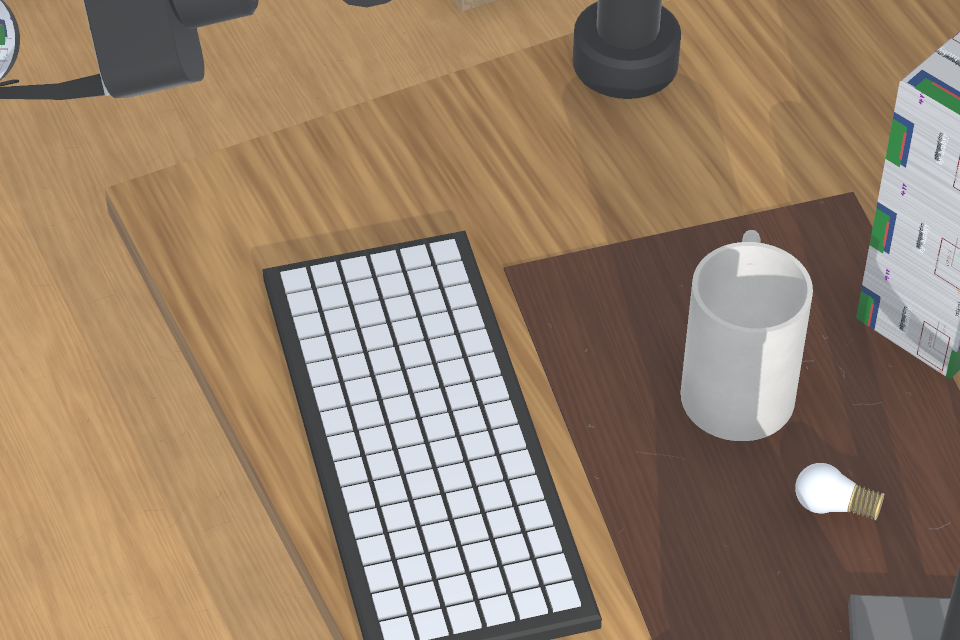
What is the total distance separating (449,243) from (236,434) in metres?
0.187

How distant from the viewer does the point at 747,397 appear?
1468 millimetres

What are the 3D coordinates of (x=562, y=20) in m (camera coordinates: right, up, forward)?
(0.090, 0.326, 2.757)

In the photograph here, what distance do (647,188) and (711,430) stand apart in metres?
0.204

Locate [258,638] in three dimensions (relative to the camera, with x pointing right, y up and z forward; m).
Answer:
(-0.196, -0.281, 2.238)

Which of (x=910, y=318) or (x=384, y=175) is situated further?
(x=384, y=175)

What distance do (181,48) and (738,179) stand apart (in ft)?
1.283

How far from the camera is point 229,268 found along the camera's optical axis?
1.588 m

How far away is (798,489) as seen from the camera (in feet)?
4.769

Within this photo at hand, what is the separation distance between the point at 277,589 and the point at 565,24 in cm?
79.0

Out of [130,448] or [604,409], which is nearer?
[604,409]

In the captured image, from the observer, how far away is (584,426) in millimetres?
1506

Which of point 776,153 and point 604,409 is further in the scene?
point 776,153

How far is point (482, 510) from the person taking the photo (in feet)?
4.758

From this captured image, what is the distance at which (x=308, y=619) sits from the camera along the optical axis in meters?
2.252

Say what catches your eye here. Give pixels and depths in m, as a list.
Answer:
- mug (743, 362): 1.444 m

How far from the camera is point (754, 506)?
146.8 centimetres

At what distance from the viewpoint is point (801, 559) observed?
144.4 centimetres
